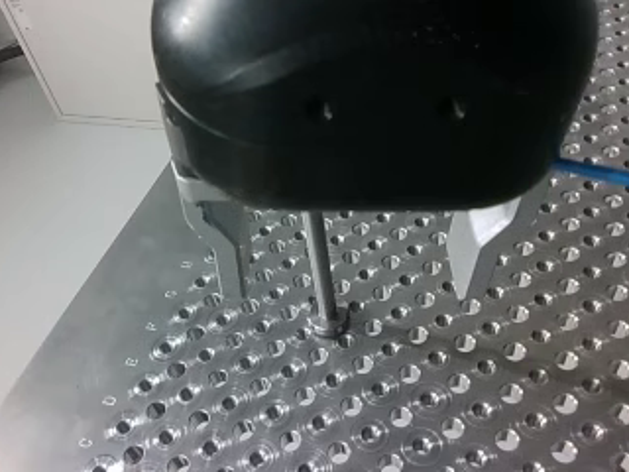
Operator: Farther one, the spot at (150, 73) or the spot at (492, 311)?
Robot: the spot at (150, 73)
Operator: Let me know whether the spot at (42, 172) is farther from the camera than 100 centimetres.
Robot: yep
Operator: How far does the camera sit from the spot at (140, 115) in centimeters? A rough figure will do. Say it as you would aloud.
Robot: one hundred sixty-four centimetres
